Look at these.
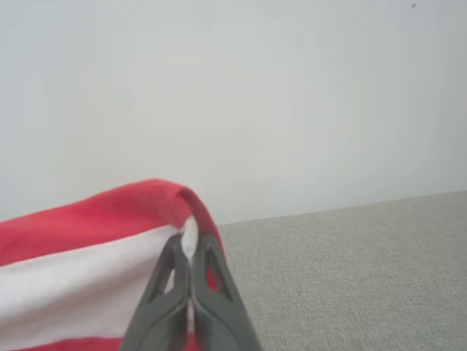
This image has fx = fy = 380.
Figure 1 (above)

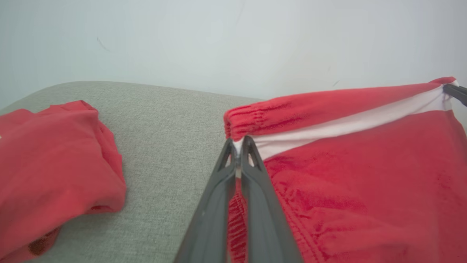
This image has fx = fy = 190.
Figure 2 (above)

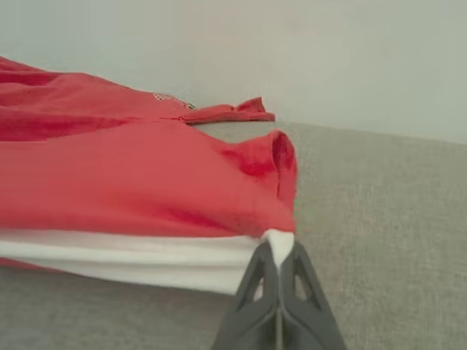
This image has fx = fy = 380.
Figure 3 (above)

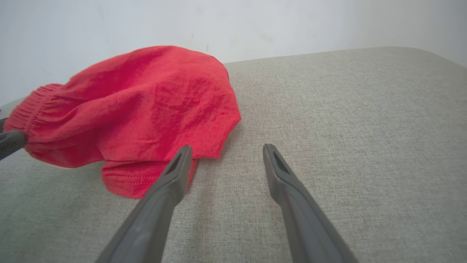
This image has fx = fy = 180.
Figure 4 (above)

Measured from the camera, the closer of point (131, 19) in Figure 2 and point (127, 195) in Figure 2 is point (127, 195) in Figure 2.
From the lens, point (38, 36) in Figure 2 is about 450 mm away.
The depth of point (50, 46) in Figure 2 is 464 mm.
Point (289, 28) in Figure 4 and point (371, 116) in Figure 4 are 422 mm apart.
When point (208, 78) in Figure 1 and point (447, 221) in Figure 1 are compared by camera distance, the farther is point (208, 78) in Figure 1.
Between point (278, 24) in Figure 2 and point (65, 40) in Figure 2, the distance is 517 mm.
